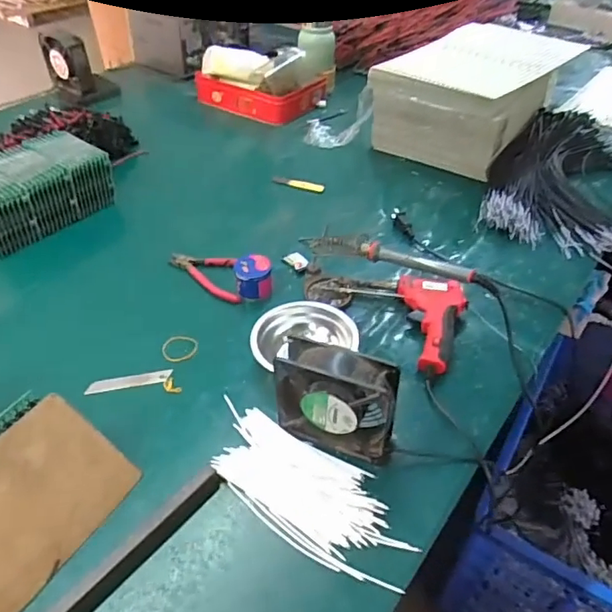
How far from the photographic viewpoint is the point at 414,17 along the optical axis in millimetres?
1404

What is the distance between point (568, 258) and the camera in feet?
2.67

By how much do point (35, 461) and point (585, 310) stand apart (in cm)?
76.1

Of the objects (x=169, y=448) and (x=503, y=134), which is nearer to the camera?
(x=169, y=448)

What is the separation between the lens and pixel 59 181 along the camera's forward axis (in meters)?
0.83

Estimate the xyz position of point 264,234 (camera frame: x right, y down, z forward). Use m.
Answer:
(-0.067, -0.116, 0.863)

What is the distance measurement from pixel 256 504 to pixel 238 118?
35.17 inches

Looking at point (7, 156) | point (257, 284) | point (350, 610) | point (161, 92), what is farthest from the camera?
point (161, 92)

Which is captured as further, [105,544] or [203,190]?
[203,190]

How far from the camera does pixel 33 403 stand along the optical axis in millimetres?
528

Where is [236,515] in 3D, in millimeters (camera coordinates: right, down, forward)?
(-68, 204, 521)

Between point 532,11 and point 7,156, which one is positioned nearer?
point 7,156

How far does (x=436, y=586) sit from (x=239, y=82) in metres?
1.11

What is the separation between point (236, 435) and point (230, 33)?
3.703ft

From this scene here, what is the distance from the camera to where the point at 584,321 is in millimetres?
833

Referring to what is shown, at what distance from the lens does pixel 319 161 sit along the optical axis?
42.71 inches

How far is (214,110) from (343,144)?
0.33m

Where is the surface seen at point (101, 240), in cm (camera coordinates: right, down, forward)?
(-33.2, -10.7, 86.7)

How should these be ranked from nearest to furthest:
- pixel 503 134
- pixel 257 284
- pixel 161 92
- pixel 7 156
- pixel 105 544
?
1. pixel 105 544
2. pixel 257 284
3. pixel 7 156
4. pixel 503 134
5. pixel 161 92

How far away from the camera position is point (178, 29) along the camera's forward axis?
3.954ft

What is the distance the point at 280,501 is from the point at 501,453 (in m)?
0.57

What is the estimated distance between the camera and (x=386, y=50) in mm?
1328

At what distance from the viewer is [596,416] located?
3.800ft
